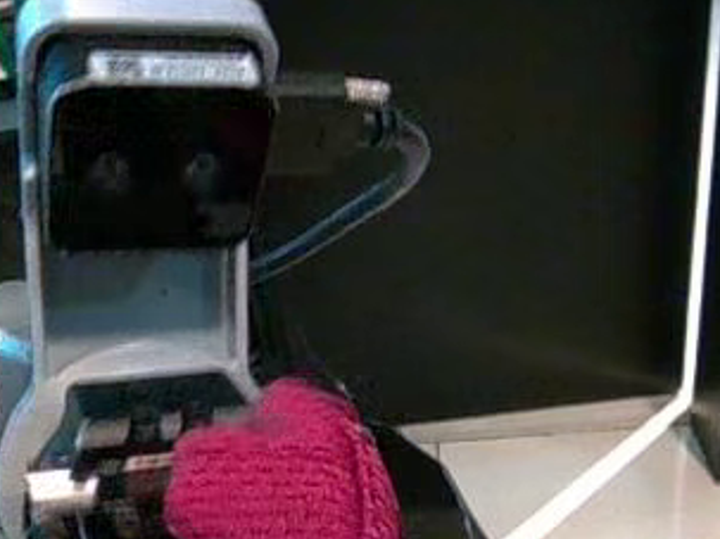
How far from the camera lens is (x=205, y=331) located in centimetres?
19.6

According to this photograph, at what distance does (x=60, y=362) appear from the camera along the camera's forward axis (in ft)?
0.609

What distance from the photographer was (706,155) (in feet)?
4.176

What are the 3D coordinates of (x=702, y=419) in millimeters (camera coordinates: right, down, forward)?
(475, 212, 1382)

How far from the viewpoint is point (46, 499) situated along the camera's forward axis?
175 millimetres

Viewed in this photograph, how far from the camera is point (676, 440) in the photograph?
139.9cm

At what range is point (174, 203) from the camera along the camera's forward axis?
18.1 cm

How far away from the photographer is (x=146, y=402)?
188mm

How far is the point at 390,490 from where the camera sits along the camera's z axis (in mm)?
81

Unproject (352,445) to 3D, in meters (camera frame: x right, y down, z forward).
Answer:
(-0.001, 0.015, 0.081)

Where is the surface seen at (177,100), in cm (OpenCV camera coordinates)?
(-3.2, -2.9, 16.7)

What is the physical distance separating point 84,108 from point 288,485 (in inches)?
4.13

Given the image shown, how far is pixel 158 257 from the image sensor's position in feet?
0.617
